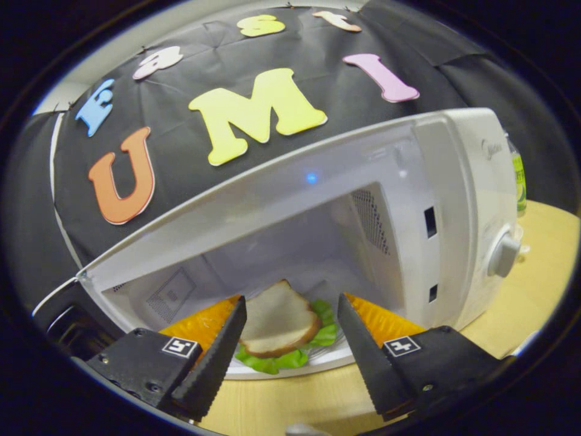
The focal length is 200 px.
The spot at (324,99) sits 47 cm from the camera.
The spot at (336,95) has a depth from the camera of 47 cm.
Looking through the camera, the spot at (184,120) is about 44 cm away.
Comparing the spot at (161,142) and the spot at (229,352), the smaller distance from the camera belongs to the spot at (229,352).
The real-world distance between the spot at (272,123) and the spot at (229,352) is approximately 56 cm.
The spot at (272,123) lies at roughly 48 cm from the camera.
In this image, the depth of the spot at (178,343) is roughly 6 cm.
As the crow flies, the spot at (324,99) to the spot at (161,142) is 50 cm.
